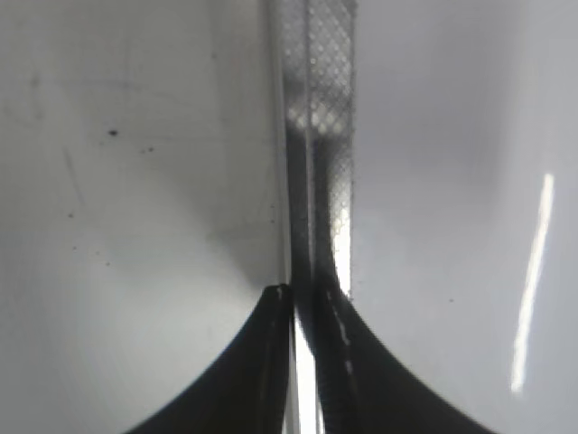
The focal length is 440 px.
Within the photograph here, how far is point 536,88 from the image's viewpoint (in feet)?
0.38

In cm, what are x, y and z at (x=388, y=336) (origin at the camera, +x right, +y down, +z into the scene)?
(3.1, 4.2, 13.9)

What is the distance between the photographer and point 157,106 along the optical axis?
10.9 cm

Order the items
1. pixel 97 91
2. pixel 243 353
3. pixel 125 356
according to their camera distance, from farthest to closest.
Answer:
pixel 125 356
pixel 97 91
pixel 243 353

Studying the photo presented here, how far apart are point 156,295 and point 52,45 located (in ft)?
0.23

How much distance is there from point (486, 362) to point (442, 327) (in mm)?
26

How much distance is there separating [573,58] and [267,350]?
105 millimetres

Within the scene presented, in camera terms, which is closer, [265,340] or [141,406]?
[265,340]

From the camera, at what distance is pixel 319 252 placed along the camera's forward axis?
112mm

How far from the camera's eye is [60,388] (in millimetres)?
135

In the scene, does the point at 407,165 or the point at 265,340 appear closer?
the point at 265,340

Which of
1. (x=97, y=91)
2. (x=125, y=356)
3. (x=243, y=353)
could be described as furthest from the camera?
(x=125, y=356)

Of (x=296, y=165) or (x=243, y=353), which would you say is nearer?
(x=243, y=353)

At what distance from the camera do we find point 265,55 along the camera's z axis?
0.333 feet

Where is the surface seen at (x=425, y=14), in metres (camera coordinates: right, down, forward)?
(0.032, -0.044, 0.106)

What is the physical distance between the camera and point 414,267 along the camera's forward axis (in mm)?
132

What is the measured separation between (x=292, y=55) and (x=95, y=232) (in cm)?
6.9

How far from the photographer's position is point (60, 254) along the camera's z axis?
119 mm

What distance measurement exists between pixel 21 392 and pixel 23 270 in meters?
0.04

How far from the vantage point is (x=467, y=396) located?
0.16 meters

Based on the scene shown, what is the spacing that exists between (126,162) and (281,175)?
3.9cm

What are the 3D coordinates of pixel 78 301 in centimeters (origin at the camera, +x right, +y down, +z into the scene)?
(-5.9, 2.8, 12.5)

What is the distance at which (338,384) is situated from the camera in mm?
78
